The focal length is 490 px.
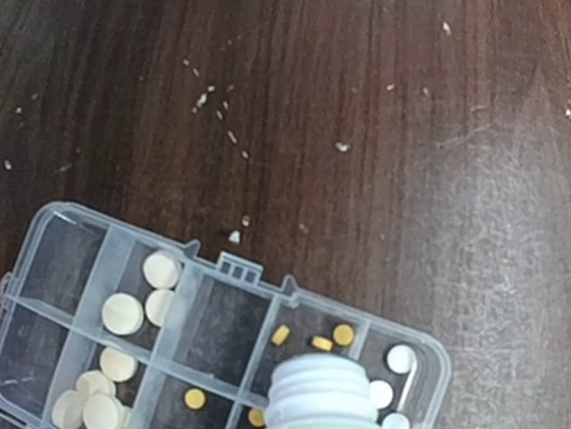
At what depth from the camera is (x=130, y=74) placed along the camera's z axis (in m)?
0.164

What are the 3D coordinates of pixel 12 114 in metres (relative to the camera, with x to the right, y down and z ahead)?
(-0.104, -0.040, 0.163)

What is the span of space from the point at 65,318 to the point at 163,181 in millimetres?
53

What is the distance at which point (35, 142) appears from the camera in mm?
160

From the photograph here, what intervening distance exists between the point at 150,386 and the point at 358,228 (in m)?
0.077

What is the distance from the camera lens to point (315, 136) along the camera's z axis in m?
0.155

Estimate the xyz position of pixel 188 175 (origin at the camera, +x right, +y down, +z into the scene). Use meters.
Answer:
(-0.031, -0.013, 0.153)

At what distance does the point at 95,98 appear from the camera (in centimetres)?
16.3

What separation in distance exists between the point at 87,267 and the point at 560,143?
164 millimetres

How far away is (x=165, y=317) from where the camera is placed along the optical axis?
0.439 feet

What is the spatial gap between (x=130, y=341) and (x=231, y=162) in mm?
64

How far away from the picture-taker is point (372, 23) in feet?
0.546

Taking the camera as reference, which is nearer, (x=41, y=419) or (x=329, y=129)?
(x=41, y=419)

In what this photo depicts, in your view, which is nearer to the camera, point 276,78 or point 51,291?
point 51,291

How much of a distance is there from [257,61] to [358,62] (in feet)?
0.114

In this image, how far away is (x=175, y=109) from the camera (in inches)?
6.29

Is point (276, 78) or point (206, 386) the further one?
point (276, 78)

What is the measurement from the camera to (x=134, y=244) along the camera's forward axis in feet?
0.462

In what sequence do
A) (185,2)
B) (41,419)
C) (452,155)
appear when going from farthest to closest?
(185,2) > (452,155) > (41,419)

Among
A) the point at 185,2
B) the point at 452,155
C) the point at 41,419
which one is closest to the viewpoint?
the point at 41,419

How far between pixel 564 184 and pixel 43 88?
191 mm

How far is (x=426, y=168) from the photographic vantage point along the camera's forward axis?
151 millimetres

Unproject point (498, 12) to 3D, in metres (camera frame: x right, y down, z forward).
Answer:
(0.081, -0.081, 0.168)
